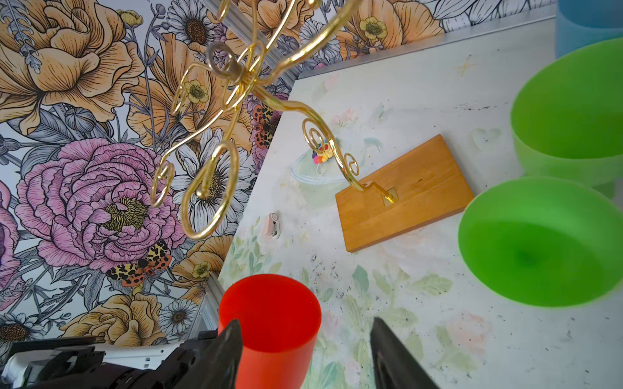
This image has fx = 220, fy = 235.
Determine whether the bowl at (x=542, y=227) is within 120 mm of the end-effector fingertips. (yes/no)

no

